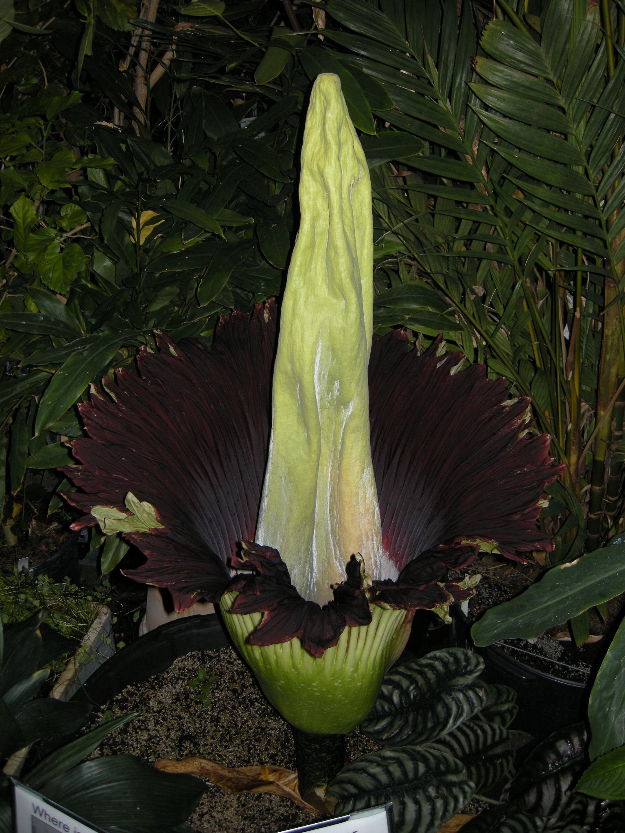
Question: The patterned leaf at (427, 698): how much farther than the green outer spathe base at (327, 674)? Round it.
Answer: approximately 0.5 metres

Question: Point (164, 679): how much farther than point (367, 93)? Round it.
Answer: approximately 0.4 metres

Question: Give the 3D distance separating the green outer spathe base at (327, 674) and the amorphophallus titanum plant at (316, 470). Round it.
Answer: approximately 0.4 metres

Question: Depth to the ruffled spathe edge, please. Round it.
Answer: approximately 2.5 metres

